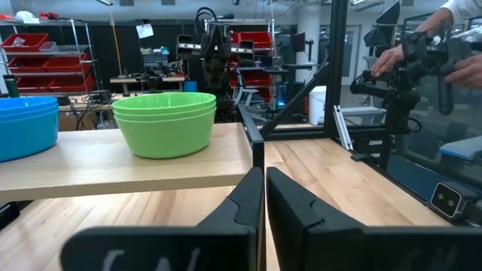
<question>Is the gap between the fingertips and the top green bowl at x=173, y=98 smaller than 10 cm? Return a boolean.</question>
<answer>false</answer>
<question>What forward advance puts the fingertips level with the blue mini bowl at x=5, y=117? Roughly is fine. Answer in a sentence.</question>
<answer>The fingertips would draw level with the blue mini bowl at x=5, y=117 after a forward move of 0.15 m.</answer>
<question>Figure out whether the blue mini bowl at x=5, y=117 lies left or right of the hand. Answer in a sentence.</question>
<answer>The side of the gripper that the blue mini bowl at x=5, y=117 is on is the left.</answer>
